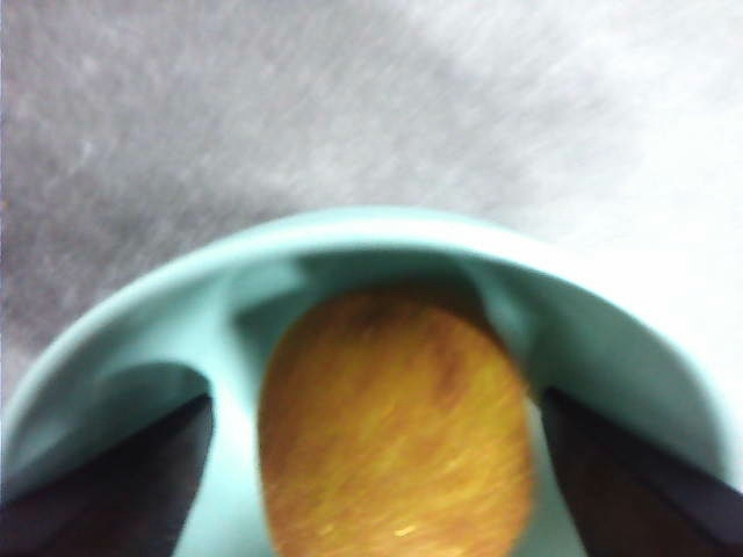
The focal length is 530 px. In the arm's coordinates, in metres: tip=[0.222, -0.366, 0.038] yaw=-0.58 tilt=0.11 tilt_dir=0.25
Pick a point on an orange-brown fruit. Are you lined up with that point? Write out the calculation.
Orange-brown fruit: at (395, 431)
Going straight down, the gripper lands at: (384, 405)
Offset right in the image ≈ 0.000 m
Offset up in the image ≈ 0.013 m, ignoring height (the point only appears below the landing spot because of the viewpoint)
Image right, in the arm's axes = (cos(yaw), sin(yaw)) = (cos(-0.58), sin(-0.58)) = (0.836, -0.548)
Image up, in the arm's axes = (-sin(yaw), cos(yaw)) = (0.548, 0.836)
Move = offset right × image right + offset up × image up = 0.000 × (0.836, -0.548) + 0.013 × (0.548, 0.836) = (0.007, 0.011) m
New position = tip + move = (0.222, -0.366) + (0.007, 0.011) = (0.229, -0.355) m
Length of the move = √(0.007² + 0.011²) = 0.013 m
Lined up (within 0.02 m)? 0.013 < 0.02, so yes
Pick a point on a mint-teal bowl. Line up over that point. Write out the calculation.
Mint-teal bowl: at (350, 238)
Going straight down, the gripper lands at: (384, 405)
Offset right in the image ≈ -0.007 m
Offset up in the image ≈ 0.048 m
Image right, in the arm's axes = (cos(yaw), sin(yaw)) = (cos(-0.58), sin(-0.58)) = (0.836, -0.548)
Image up, in the arm's axes = (-sin(yaw), cos(yaw)) = (0.548, 0.836)
Move = offset right × image right + offset up × image up = -0.007 × (0.836, -0.548) + 0.048 × (0.548, 0.836) = (0.020, 0.044) m
New position = tip + move = (0.222, -0.366) + (0.020, 0.044) = (0.242, -0.322) m
Length of the move = √(0.020² + 0.044²) = 0.048 m
Lined up before the move (within 0.02 m)? 0.048 ≥ 0.02, so no
